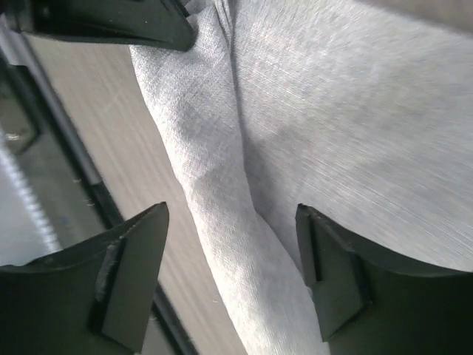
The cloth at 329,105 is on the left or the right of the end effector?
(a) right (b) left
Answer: a
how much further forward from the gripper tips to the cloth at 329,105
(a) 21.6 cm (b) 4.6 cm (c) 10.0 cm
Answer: b
